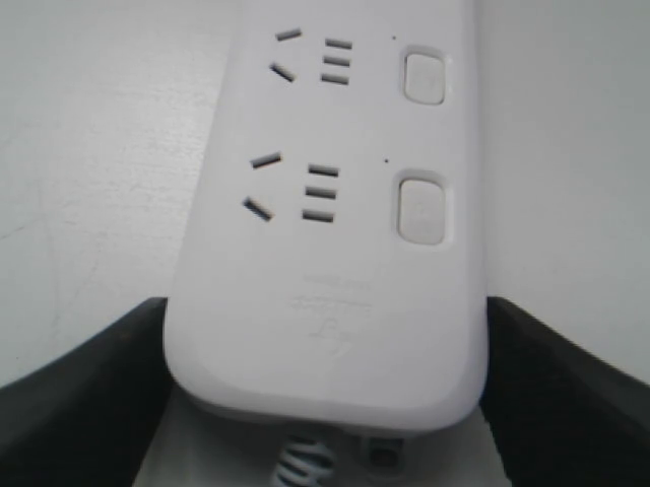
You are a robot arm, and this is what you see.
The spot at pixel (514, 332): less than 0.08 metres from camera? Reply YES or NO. NO
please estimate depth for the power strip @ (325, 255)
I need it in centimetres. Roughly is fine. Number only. 11
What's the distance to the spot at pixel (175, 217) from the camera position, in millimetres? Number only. 146
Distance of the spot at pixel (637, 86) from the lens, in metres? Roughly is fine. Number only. 0.18
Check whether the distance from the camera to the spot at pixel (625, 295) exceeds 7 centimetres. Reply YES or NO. YES
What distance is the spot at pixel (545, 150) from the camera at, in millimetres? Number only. 167
